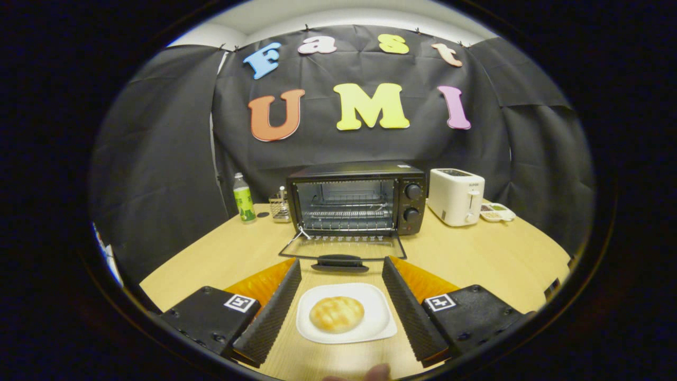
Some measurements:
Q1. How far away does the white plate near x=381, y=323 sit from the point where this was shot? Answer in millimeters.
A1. The camera is 173 mm from the white plate near x=381, y=323.

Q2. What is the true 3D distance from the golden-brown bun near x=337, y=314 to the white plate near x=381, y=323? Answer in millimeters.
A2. Roughly 73 mm.

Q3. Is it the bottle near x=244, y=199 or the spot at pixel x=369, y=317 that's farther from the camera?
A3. I think the bottle near x=244, y=199.

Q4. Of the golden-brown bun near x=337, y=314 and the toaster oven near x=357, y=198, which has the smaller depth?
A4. Should be the golden-brown bun.

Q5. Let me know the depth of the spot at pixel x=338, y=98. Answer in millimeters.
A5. Its depth is about 711 mm.

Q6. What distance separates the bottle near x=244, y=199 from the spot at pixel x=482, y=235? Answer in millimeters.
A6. About 743 mm apart.

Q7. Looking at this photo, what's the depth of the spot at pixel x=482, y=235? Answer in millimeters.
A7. I'd say 336 mm.

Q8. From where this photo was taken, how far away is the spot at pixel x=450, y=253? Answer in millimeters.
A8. It's roughly 307 mm from the lens.

